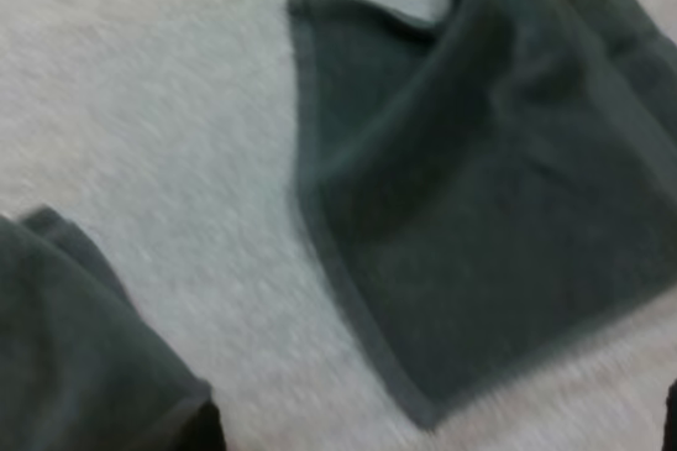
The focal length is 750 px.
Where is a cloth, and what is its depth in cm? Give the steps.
Position in the image: (520, 164)
Opposite edges: (420, 22), (599, 326)
Size in the image = √((599 - 420)² + (326 - 22)²) = 353 px
Real size ≈ 22.5 cm
Distance = focal length × real size / size in the image = 750 × 22.5 / 353 = 47.8 cm
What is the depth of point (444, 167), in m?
0.453
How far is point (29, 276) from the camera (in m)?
0.360
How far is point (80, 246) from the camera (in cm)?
40.0
